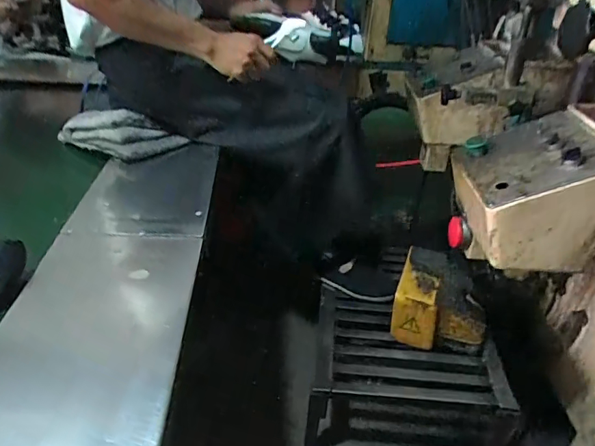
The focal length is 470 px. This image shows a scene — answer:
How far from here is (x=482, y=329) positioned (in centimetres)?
113.6

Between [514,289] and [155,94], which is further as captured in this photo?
[514,289]

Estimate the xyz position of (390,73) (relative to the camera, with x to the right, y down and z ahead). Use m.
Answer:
(0.350, -0.560, 1.746)

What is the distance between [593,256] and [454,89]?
496 millimetres

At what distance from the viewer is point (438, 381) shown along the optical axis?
110.5cm

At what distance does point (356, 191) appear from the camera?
4.611ft

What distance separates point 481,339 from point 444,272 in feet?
0.623

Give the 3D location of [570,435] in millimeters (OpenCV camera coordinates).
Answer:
(674, 525, 1153)

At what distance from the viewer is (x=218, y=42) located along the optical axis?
91.2 centimetres

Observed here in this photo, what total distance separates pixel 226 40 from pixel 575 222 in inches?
27.57

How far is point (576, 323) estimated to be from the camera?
1148 mm

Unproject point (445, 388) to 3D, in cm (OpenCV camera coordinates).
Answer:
(34.7, 38.9, 109.2)

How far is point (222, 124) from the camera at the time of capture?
111.8 cm

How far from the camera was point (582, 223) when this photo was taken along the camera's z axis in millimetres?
754

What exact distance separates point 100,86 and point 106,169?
383 mm

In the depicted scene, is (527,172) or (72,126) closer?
(527,172)

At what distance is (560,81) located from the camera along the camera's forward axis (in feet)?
3.904

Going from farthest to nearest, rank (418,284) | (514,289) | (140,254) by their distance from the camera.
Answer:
(514,289) → (418,284) → (140,254)

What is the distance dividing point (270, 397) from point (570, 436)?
0.751 metres

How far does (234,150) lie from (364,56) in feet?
2.932

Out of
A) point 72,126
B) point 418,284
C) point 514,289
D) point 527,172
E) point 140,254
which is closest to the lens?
point 140,254

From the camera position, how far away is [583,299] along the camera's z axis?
1134mm

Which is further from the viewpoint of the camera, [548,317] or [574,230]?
[548,317]
